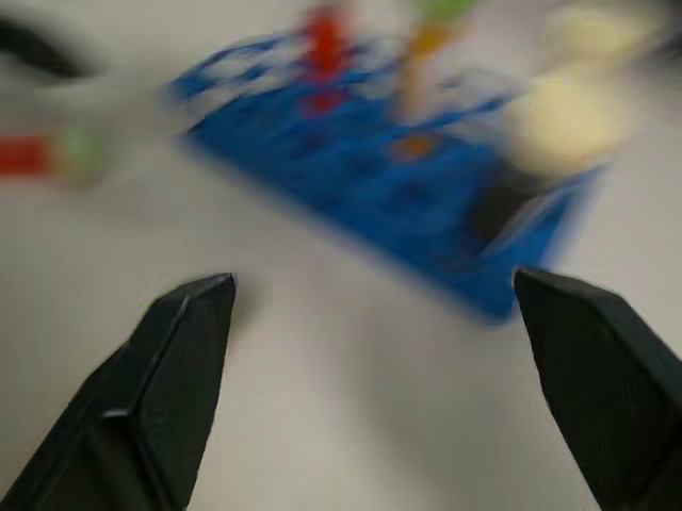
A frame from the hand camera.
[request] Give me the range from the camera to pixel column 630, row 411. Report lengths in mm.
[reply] 62 mm
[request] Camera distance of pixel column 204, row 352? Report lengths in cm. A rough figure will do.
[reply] 8 cm
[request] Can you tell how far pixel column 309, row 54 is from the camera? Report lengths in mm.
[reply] 263 mm
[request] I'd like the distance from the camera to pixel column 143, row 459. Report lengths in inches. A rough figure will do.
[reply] 2 in
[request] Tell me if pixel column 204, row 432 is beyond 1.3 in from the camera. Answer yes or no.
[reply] Yes
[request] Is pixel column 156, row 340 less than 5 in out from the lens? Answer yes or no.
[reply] Yes
